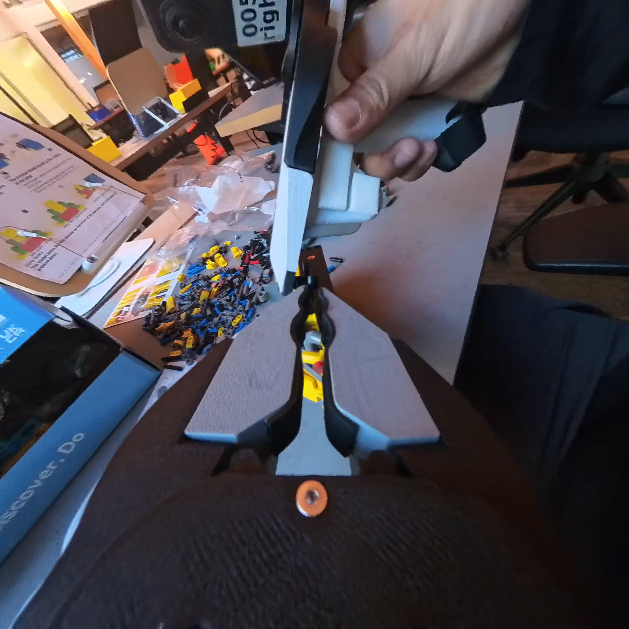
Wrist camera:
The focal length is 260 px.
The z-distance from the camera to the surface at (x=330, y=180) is 5.4 inches.
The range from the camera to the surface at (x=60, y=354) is 12.7 inches.
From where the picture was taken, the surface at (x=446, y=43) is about 5.0 inches away.
